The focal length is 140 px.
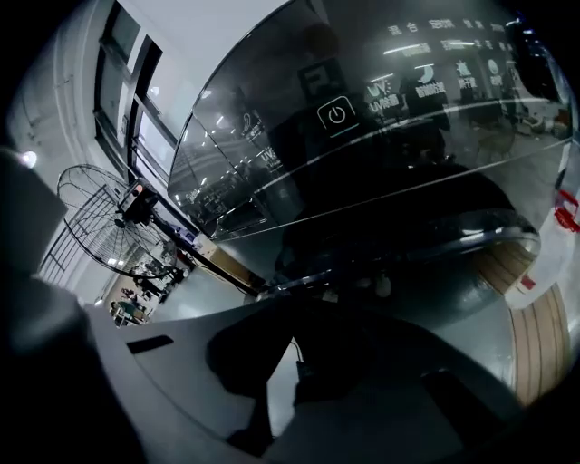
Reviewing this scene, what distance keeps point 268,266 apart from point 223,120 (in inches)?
8.97

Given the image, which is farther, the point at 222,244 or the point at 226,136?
the point at 222,244

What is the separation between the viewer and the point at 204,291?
166.3 centimetres

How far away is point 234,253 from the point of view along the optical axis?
26.4cm

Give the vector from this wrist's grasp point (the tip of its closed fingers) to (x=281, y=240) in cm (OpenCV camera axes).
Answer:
(-0.6, -4.1, 5.5)

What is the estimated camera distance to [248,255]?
23.7 centimetres

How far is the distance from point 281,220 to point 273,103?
95mm

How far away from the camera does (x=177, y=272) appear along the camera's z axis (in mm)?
2643

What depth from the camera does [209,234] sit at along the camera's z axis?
0.773 feet

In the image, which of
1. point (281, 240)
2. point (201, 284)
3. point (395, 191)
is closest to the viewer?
point (395, 191)

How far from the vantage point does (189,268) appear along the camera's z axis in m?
2.594

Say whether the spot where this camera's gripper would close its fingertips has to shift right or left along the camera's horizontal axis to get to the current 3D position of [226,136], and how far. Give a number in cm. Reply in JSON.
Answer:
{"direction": "left", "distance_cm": 4.1}

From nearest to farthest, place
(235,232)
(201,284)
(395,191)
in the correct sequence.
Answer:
(395,191)
(235,232)
(201,284)

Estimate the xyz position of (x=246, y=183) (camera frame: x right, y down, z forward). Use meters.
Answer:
(-0.039, -0.040, 0.111)

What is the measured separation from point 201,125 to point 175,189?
0.448 ft

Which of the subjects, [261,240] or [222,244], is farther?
[222,244]

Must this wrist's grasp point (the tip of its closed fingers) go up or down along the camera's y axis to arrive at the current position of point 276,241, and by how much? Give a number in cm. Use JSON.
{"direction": "up", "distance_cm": 3.9}

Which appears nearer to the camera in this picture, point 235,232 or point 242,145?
point 242,145

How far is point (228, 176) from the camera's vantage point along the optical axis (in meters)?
0.111

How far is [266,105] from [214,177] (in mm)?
85

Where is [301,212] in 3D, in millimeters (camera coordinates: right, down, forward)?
(8, -15, 116)

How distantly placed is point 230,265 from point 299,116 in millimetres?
1167

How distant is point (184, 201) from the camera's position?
0.180 metres

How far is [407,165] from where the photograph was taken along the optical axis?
61 mm

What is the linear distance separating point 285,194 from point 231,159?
0.052 metres

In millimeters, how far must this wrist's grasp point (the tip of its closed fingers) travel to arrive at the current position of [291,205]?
75

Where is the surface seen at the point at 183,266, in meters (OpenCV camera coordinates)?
(-2.418, 0.813, 2.531)
